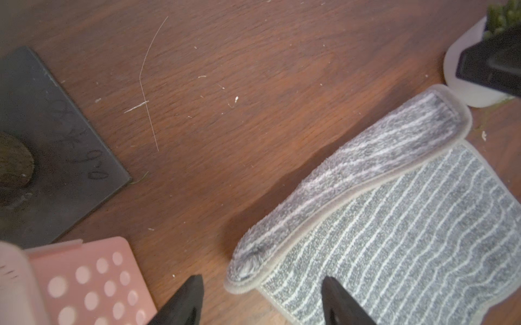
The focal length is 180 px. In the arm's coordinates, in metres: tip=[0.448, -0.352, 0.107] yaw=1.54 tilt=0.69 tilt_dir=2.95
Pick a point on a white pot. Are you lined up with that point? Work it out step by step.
White pot: pixel (476, 99)
Spot straight below the gripper: (250, 247)
Gap right in the picture ~ 0.239 m
Gap up in the picture ~ 0.136 m
Picture right, in the arm's axes = (cos(yaw), sin(yaw)) = (cos(1.54), sin(1.54)) = (0.031, 1.000)
Picture up, in the arm's axes = (-sin(yaw), cos(yaw)) = (-1.000, 0.031)
Move = gap right * picture right + gap up * picture up = 0.239 * (0.031, 1.000) + 0.136 * (-1.000, 0.031) = (-0.129, 0.243) m
Target = tip + move = (0.448, -0.352) + (-0.129, 0.243) = (0.319, -0.109) m
Length of the move = sqrt((-0.129)**2 + 0.243**2) = 0.275 m
Lined up (within 0.02 m)? 0.275 >= 0.02, so no
